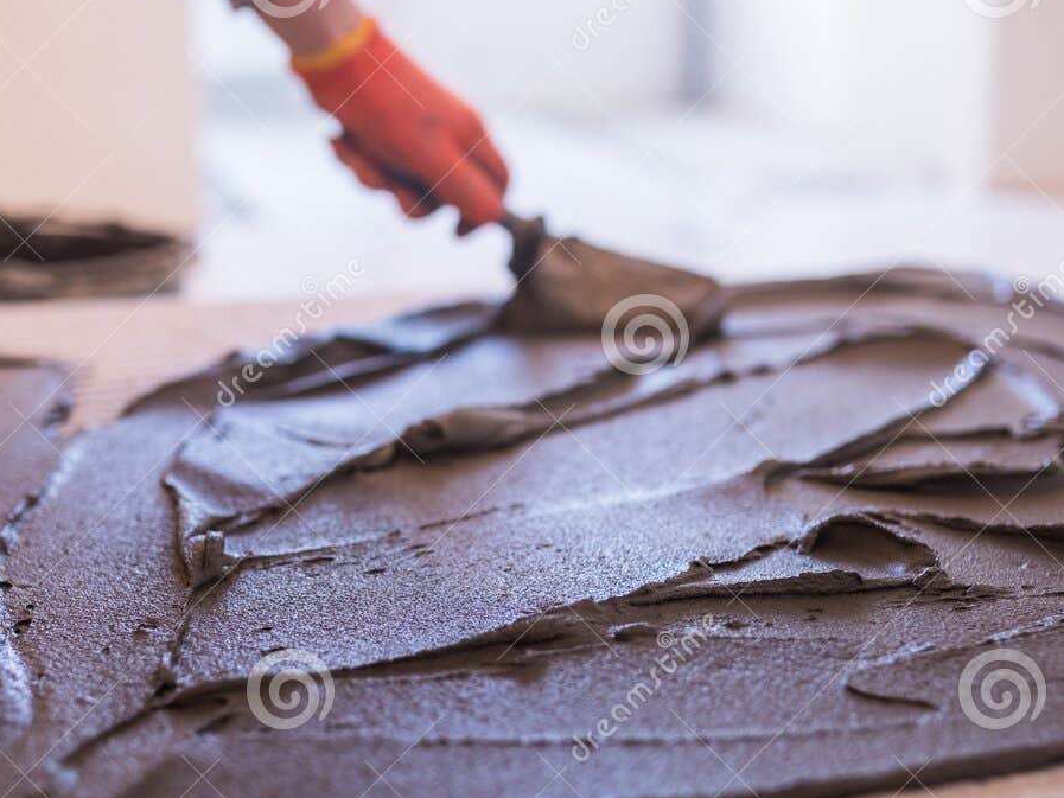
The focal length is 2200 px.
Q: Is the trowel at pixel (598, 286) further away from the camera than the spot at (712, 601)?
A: yes
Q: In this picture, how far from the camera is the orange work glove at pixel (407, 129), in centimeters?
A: 166.9 centimeters
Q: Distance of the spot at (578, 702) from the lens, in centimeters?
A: 114.0 centimeters
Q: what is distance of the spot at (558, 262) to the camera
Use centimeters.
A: 170.1 centimeters
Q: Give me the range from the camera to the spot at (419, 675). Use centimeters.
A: 116.8 centimeters
